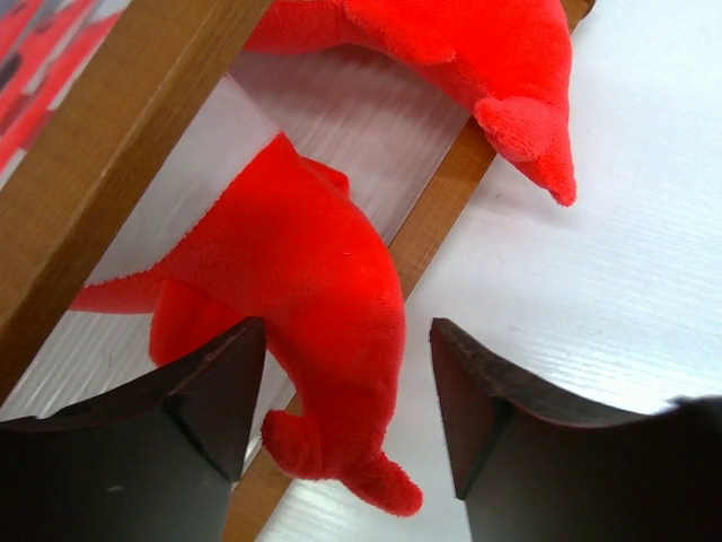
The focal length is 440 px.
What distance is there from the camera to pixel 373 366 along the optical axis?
146 millimetres

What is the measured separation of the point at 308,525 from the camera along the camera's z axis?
0.688ft

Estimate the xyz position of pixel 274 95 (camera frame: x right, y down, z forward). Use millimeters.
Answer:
(-48, -96, 234)

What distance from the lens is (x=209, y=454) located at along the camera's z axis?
10.8 cm

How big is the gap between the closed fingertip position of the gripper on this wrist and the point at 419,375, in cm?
7.7

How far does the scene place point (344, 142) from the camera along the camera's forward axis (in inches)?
8.98

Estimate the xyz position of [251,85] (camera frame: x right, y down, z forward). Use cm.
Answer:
(-6.1, -10.3, 23.7)

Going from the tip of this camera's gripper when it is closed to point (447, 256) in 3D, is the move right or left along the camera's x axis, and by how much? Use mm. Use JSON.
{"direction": "right", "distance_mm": 47}

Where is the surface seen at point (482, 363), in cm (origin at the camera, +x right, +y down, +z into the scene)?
(2.8, 2.0, 10.5)

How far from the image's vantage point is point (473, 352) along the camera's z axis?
114 millimetres

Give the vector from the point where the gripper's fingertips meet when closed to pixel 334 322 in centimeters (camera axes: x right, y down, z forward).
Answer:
(-0.4, -0.2, -0.6)

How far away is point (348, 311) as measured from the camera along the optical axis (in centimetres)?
14.5

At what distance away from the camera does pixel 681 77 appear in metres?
0.215

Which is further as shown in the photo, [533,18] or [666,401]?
[666,401]

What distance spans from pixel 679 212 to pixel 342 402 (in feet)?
0.603

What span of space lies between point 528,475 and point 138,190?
0.271 feet

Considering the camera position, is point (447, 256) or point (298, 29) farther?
point (447, 256)

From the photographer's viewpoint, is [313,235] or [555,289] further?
[555,289]

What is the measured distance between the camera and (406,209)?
0.217 m

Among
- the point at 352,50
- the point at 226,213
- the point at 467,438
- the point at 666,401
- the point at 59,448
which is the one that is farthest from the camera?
the point at 352,50

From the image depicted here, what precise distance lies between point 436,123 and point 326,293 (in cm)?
12.4

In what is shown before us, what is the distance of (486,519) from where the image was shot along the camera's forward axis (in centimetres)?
9.9

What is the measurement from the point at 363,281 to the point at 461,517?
12.9 cm

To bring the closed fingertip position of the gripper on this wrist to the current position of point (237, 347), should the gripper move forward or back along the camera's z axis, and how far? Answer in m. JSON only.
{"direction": "back", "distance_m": 0.023}

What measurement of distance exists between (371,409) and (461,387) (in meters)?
0.036

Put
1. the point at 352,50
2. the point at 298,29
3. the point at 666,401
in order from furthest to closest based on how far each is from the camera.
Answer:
the point at 352,50 > the point at 666,401 > the point at 298,29

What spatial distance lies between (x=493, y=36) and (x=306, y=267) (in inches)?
4.12
